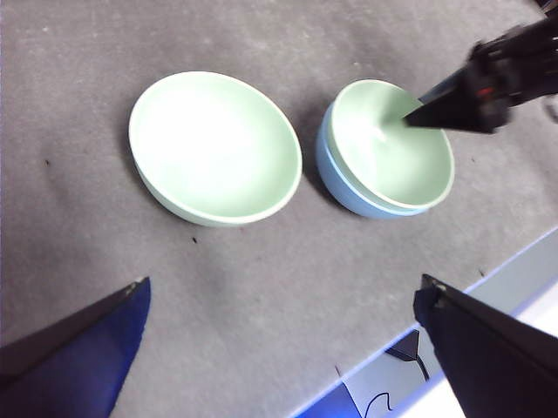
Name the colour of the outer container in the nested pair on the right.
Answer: Light blue
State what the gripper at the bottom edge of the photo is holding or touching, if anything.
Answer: The gripper at the bottom edge isn't holding or touching anything.
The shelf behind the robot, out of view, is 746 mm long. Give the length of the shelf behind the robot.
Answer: 746 mm
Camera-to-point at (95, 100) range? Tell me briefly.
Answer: It's about 34.2 centimeters away.
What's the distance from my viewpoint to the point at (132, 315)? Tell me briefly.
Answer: 11.4 centimeters or so.
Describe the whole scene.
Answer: A pale green bowl sits by itself on a dark grey, speckled surface, and to its right another pale green container is nested in a light blue one. A black gripper reaches in from the upper right to the nested pair, while two dark, blurry fingers show at the bottom corners. Beyond the edge of the surface at the lower right are a pale floor-like area and a thin, looping black line.
